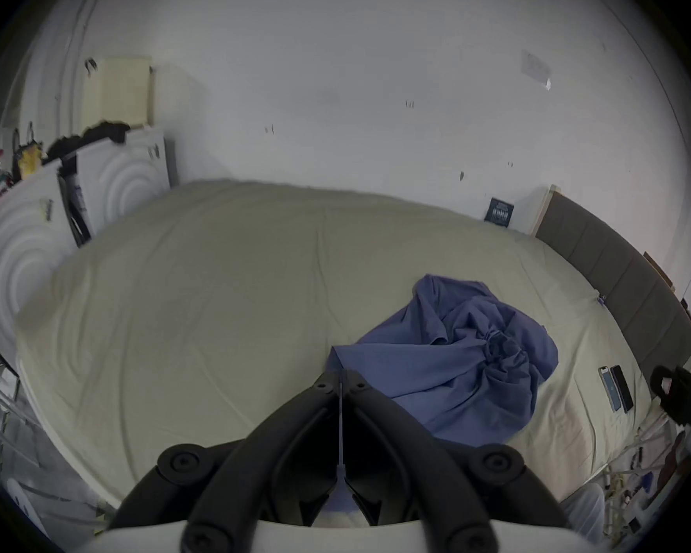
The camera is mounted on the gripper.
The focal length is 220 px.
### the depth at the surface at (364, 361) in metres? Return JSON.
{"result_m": 0.28}

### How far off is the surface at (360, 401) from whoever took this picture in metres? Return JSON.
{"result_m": 0.08}

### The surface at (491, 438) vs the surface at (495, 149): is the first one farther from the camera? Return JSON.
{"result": false}

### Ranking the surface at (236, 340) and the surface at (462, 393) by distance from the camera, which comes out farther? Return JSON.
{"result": "surface at (236, 340)"}

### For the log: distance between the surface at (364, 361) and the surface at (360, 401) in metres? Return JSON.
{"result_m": 0.21}

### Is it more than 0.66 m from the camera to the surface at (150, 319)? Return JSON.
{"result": false}

